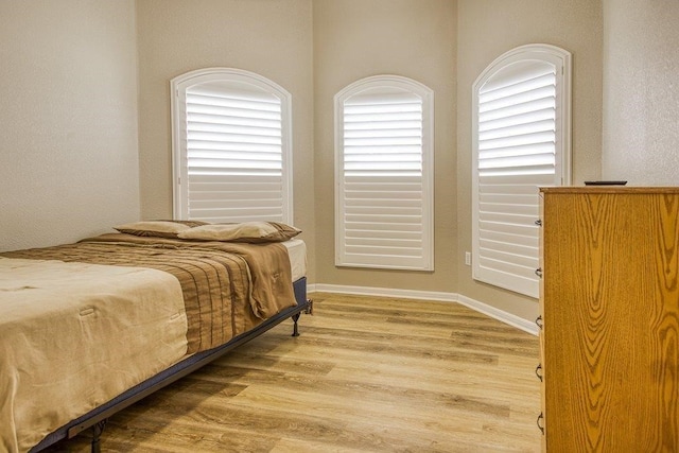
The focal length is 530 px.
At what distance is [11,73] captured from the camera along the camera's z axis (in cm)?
326

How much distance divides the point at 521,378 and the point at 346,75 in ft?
10.7

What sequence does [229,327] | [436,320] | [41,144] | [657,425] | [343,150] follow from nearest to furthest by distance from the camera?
[657,425] < [229,327] < [41,144] < [436,320] < [343,150]

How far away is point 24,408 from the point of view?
160cm

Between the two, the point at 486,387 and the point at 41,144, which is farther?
the point at 41,144

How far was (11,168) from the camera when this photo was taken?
10.8 feet

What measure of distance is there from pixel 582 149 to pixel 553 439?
2.32 meters

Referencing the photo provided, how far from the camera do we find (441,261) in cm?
491

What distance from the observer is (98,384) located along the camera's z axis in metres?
1.91

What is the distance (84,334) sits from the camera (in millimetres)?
1852

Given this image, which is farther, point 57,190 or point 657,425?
point 57,190

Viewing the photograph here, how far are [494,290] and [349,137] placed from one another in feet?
6.41

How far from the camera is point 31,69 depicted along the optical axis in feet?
11.1

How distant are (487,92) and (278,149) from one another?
75.7 inches

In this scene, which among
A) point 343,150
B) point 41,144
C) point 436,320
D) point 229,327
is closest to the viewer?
point 229,327

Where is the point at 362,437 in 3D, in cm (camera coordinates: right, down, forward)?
(10, 89, 226)

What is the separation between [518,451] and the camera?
2.12 meters

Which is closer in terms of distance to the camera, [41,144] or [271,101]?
[41,144]

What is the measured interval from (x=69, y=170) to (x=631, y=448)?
11.8 feet

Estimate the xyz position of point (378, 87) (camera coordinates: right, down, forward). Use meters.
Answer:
(0.36, -1.30, 4.97)

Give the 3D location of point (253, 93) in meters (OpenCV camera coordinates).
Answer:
(-0.78, -1.20, 4.83)

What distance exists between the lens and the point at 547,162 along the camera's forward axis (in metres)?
3.68

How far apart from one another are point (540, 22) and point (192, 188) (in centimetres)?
301
